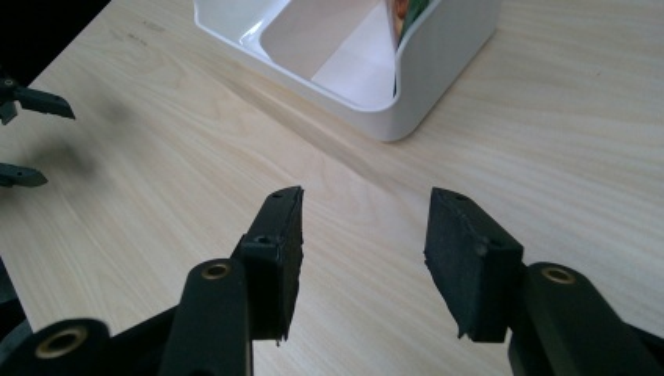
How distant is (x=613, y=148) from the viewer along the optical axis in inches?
7.48

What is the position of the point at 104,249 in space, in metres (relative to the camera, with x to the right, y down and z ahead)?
(-0.198, 0.054, 0.294)

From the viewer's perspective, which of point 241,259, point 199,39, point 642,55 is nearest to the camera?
point 241,259

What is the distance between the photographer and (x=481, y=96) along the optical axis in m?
0.230

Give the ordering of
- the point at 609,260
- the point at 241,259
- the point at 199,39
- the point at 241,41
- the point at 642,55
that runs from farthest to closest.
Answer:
the point at 199,39 → the point at 241,41 → the point at 642,55 → the point at 609,260 → the point at 241,259

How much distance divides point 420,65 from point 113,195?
11.71 inches

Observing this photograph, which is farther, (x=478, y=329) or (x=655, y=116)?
(x=655, y=116)

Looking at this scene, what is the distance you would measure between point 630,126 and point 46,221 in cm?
48.3

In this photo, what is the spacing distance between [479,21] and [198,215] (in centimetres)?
24.2

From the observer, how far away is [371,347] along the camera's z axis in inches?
7.50

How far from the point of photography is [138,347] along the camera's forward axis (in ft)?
0.198

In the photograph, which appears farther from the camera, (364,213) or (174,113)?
(174,113)

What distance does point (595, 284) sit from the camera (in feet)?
0.551

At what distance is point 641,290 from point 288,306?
17.9 centimetres

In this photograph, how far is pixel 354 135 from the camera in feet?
0.824

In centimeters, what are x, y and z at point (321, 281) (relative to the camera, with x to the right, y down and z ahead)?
(-0.6, 5.9, 21.6)

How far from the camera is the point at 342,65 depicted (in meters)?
0.281

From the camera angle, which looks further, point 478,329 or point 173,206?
point 173,206

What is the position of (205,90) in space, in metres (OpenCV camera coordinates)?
(-0.123, -0.096, 0.333)

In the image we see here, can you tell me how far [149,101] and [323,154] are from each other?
22.5cm

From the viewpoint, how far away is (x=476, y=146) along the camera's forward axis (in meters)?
0.217

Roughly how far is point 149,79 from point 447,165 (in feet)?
1.099

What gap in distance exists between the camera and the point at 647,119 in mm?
190
